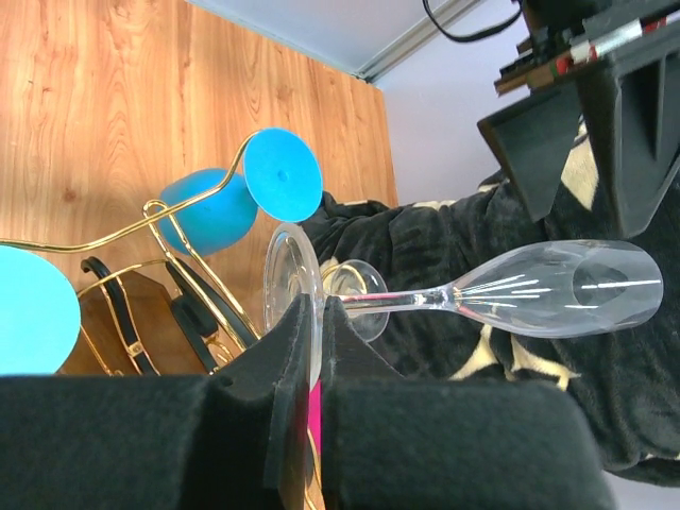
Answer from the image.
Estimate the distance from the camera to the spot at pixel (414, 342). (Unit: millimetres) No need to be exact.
443 millimeters
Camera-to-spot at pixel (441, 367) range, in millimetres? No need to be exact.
428 millimeters
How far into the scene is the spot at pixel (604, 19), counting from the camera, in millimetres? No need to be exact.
188 millimeters
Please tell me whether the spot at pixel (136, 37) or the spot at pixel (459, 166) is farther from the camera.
The spot at pixel (459, 166)
